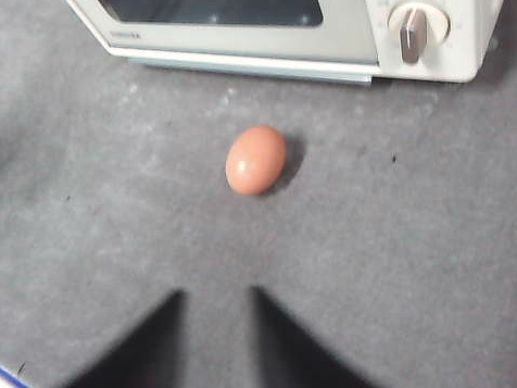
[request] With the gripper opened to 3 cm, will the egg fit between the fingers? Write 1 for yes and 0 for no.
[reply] 0
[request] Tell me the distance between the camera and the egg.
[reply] 36.3 cm
